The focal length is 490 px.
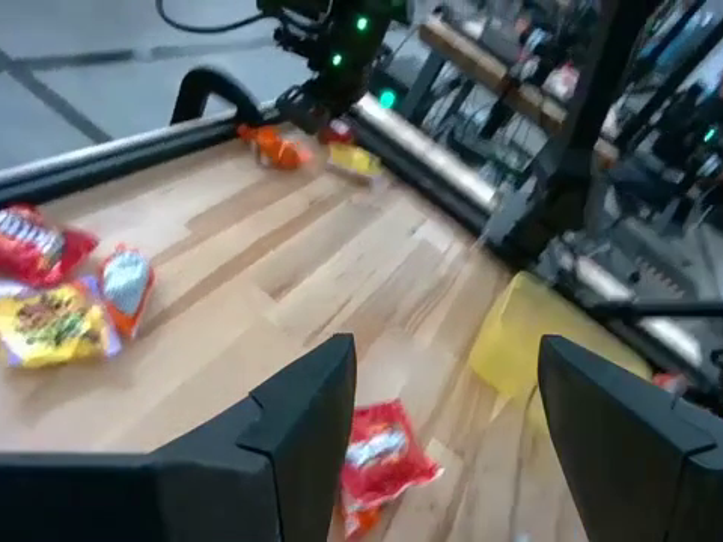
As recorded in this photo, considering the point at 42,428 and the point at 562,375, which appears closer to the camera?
the point at 562,375

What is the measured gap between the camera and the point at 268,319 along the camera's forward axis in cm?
43.0

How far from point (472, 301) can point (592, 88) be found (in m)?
0.280

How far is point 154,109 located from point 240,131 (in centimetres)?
178.2

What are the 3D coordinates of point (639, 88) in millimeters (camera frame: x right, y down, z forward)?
(973, -643, 1620)

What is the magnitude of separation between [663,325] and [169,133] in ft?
2.465

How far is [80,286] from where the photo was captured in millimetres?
357

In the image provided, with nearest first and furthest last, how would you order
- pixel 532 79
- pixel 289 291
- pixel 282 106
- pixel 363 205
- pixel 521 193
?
pixel 289 291 < pixel 282 106 < pixel 363 205 < pixel 521 193 < pixel 532 79

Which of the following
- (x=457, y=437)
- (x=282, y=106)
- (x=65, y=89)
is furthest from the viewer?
(x=65, y=89)

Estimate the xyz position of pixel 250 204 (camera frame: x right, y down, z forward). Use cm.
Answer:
(-11.5, -7.0, 52.7)

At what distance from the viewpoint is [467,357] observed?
0.508 metres

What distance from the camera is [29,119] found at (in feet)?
5.821

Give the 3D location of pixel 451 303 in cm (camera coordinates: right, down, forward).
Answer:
(10.5, 3.8, 56.1)

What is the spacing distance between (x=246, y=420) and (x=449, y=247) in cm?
59.5

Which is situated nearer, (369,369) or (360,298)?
(369,369)

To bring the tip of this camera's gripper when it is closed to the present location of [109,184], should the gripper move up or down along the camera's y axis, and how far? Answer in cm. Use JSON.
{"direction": "up", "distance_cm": 9.7}

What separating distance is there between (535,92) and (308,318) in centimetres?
146.5

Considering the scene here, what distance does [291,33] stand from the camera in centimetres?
54.1

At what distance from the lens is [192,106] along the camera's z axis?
0.610m

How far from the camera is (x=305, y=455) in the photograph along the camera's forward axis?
6.8 centimetres

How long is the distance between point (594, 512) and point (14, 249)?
0.391 meters

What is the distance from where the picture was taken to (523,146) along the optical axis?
3.005m

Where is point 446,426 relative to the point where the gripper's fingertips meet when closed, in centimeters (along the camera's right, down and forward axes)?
(5.6, 12.0, 32.3)

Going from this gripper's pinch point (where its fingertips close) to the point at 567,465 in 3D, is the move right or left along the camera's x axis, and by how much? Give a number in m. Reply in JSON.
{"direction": "right", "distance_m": 0.018}

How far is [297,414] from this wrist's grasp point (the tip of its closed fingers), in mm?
49

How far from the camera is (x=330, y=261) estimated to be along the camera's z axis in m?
0.518

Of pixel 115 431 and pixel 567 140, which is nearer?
pixel 115 431
